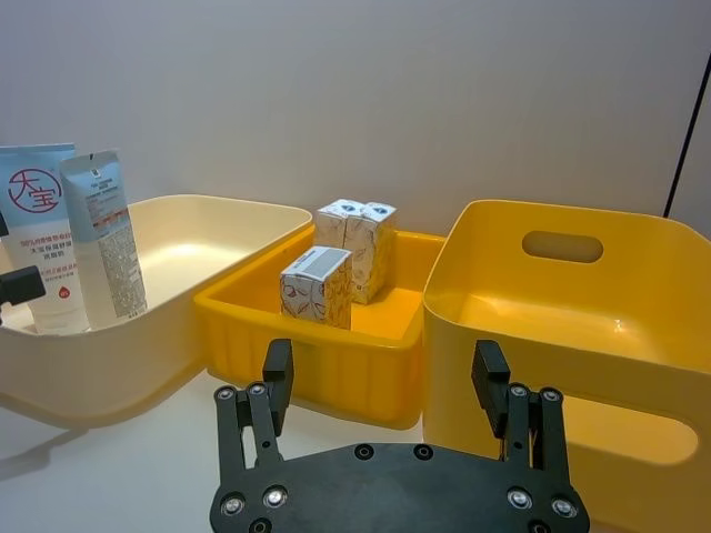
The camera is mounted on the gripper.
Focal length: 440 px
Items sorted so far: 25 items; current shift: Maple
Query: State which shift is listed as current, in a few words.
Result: Maple
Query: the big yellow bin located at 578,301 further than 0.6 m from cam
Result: no
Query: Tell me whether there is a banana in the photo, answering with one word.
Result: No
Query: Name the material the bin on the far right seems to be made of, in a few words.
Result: Smooth, glossy plastic
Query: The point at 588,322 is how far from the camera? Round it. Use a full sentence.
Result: The estimated depth of the point at 588,322 from the camera is 0.46 m.
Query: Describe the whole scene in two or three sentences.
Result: Three plastic bins stand side by side on a white surface in front of a plain grey wall. The cream one on the left has two squeeze tubes standing at it, the middle yellow-orange one holds a few small patterned cartons, and the yellow one on the right has handle cutouts and looks empty. A black two-fingered gripper reaches in from the bottom edge.
